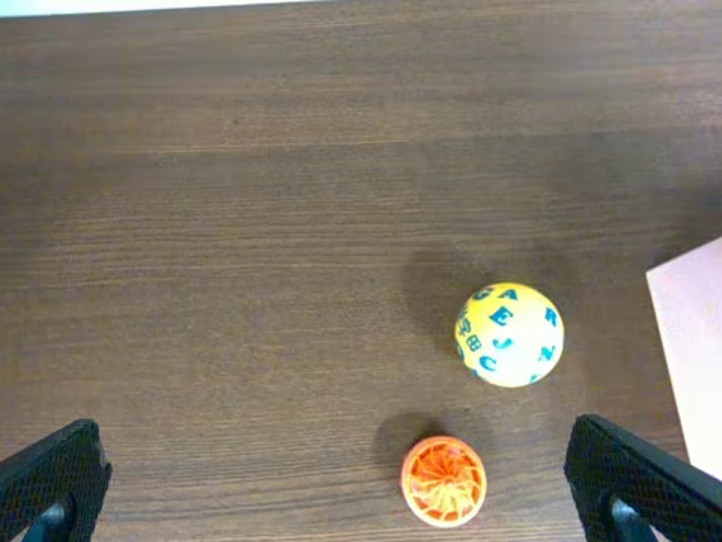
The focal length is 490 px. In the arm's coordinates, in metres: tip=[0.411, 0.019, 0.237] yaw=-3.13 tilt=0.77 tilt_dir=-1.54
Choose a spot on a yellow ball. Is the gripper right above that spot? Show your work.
Yellow ball: pixel (509, 330)
Going straight down, the gripper lands at: (346, 434)
Offset right in the image ≈ 0.096 m
Offset up in the image ≈ 0.060 m
Image right, in the arm's axes = (cos(yaw), sin(yaw)) = (cos(-3.13), sin(-3.13)) = (-1.000, -0.012)
Image up, in the arm's axes = (-sin(yaw), cos(yaw)) = (0.012, -1.000)
Move = offset right · image right + offset up · image up = 0.096 · (-1.000, -0.012) + 0.060 · (0.012, -1.000) = (-0.095, -0.061) m
New position = tip + move = (0.411, 0.019) + (-0.095, -0.061) = (0.316, -0.042) m
Length of the move = √((-0.095)² + (-0.061)²) = 0.113 m
Lined up (within 0.02 m)? 0.113 ≥ 0.02, so no
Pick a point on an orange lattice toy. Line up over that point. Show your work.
Orange lattice toy: pixel (441, 475)
Going straight down, the gripper lands at: (346, 434)
Offset right in the image ≈ 0.059 m
Offset up in the image ≈ -0.024 m
Image right, in the arm's axes = (cos(yaw), sin(yaw)) = (cos(-3.13), sin(-3.13)) = (-1.000, -0.012)
Image up, in the arm's axes = (-sin(yaw), cos(yaw)) = (0.012, -1.000)
Move = offset right · image right + offset up · image up = 0.059 · (-1.000, -0.012) + (-0.024) · (0.012, -1.000) = (-0.059, 0.023) m
New position = tip + move = (0.411, 0.019) + (-0.059, 0.023) = (0.352, 0.042) m
Length of the move = √((-0.059)² + 0.023²) = 0.063 m
Lined up to begin with (within 0.02 m)? 0.063 ≥ 0.02, so no
